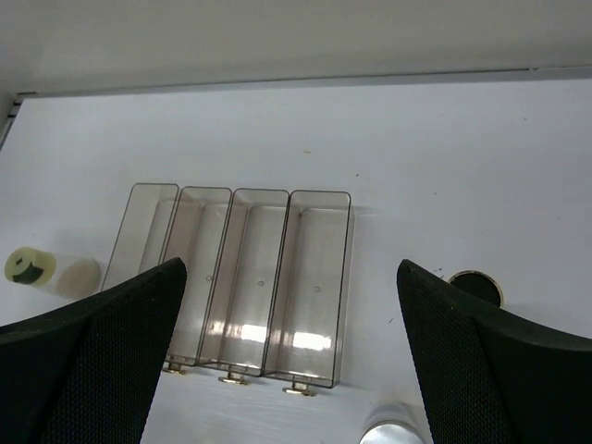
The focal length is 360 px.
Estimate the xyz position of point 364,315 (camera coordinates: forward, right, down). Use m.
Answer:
(0.454, 0.076, 0.121)

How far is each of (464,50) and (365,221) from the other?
290mm

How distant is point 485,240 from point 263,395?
0.34 meters

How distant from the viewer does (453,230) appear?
1.533ft

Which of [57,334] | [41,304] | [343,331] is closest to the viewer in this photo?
[57,334]

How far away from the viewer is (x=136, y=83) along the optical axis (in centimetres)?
68.0

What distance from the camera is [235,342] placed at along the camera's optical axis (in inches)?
18.70

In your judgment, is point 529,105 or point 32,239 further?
point 32,239

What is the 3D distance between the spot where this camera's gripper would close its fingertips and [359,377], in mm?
337

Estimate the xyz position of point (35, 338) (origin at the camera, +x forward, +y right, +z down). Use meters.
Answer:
(0.069, -0.052, 0.023)

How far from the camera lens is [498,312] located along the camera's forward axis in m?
0.09

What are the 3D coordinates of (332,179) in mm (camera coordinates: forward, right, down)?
(528, 41, -57)

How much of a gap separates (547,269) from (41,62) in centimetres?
87.3

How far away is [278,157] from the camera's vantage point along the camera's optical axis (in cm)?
56.0

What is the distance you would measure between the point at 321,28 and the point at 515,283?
424 millimetres

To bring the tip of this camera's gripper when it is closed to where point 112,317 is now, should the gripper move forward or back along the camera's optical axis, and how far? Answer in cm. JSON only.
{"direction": "back", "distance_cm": 5.6}

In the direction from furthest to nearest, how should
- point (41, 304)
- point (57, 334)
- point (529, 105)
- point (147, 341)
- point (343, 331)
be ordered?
point (41, 304)
point (529, 105)
point (343, 331)
point (147, 341)
point (57, 334)

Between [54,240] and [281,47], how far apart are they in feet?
1.59

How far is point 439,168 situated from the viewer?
501mm

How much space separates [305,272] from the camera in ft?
1.60

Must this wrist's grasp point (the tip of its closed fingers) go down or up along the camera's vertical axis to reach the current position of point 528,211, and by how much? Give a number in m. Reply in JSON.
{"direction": "up", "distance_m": 0.029}

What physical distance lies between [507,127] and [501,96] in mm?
52

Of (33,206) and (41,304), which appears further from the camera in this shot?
(33,206)

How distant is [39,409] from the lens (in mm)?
69

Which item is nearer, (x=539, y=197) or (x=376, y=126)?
(x=539, y=197)

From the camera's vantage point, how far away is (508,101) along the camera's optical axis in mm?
515

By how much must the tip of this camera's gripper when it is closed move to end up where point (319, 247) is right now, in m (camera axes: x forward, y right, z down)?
(0.348, 0.027, 0.019)
